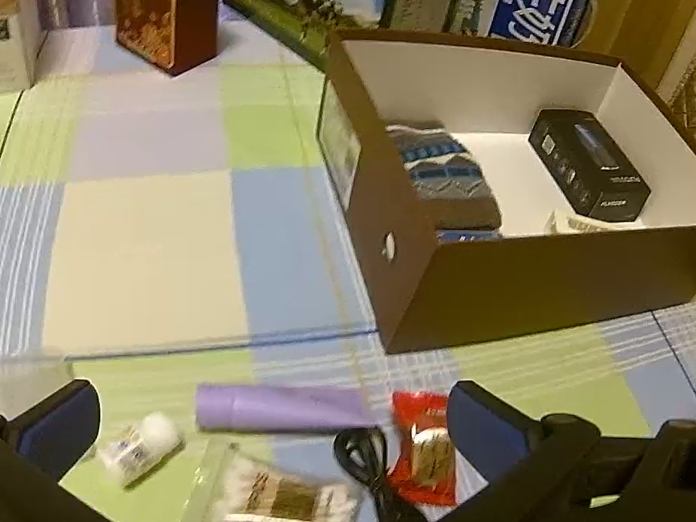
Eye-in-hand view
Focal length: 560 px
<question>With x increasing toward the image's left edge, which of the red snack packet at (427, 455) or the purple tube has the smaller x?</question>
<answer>the red snack packet</answer>
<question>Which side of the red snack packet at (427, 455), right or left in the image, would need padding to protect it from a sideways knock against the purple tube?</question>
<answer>left</answer>
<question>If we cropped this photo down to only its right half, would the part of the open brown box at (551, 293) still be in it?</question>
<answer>yes</answer>
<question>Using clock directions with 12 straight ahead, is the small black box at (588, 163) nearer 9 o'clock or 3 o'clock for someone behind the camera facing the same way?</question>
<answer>3 o'clock</answer>
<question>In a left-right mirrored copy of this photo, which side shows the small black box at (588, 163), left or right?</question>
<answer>left</answer>
